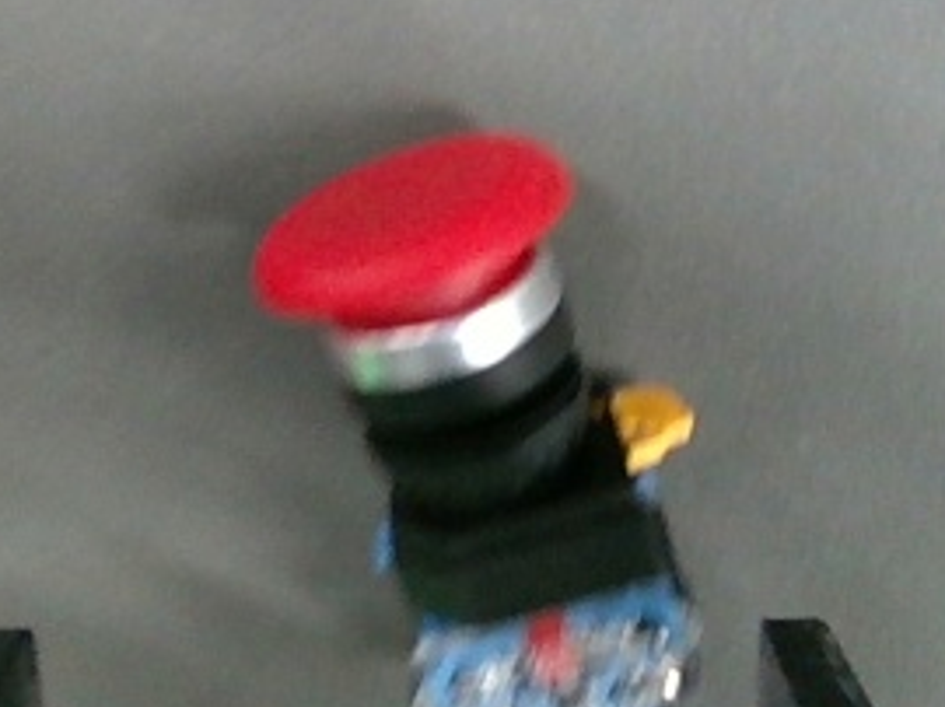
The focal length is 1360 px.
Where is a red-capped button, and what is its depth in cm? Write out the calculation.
Location: (435, 222)
Edge pixels: (258, 283), (573, 189)
Apparent size = √((573 - 258)² + (283 - 189)²) = 329 px
Physical size ≈ 3.8 cm
Depth = focal length · physical size / apparent size = 1360 · 3.8 / 329 = 15.7 cm
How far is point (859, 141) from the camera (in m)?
0.17
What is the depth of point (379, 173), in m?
0.17
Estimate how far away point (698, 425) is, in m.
0.18
